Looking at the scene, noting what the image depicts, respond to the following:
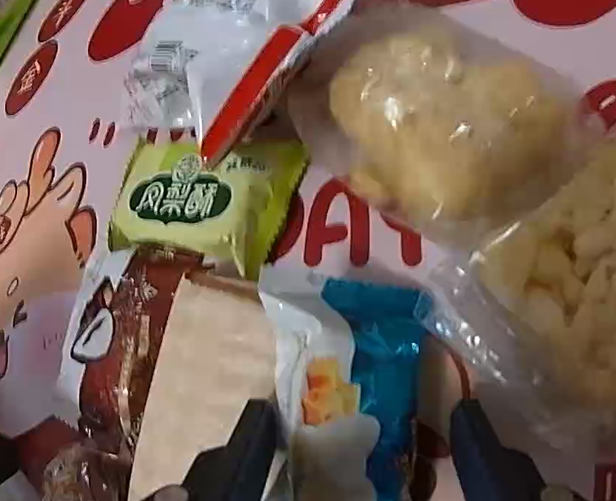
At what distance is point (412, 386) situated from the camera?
0.341 feet

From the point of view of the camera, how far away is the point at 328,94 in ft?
0.46

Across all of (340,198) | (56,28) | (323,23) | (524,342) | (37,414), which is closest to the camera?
(524,342)

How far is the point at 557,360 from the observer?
90 millimetres

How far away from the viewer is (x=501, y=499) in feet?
0.23

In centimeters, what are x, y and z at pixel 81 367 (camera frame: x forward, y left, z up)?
(15.1, 8.6, -4.1)

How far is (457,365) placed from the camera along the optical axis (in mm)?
123

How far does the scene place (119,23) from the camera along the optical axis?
24.2 centimetres

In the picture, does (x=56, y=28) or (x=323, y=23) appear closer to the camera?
(x=323, y=23)

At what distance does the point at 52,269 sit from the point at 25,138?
4.31 inches

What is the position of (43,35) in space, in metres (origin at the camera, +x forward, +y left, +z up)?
(0.287, 0.214, 0.173)

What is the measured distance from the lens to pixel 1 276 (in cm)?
21.2

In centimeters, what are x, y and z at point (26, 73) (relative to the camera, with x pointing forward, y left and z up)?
(27.5, 21.5, 13.6)

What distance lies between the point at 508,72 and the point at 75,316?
0.17 meters

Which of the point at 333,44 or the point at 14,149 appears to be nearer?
the point at 333,44

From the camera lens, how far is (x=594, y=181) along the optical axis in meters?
0.10

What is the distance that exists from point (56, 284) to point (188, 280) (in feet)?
0.30

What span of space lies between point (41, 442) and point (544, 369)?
0.674 ft

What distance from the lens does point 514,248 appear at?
0.332 feet

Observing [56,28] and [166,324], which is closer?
[166,324]

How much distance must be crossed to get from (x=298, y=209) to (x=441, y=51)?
0.07 m

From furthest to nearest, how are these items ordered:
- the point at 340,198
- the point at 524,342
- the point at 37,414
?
the point at 37,414, the point at 340,198, the point at 524,342

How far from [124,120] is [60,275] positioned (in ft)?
0.26
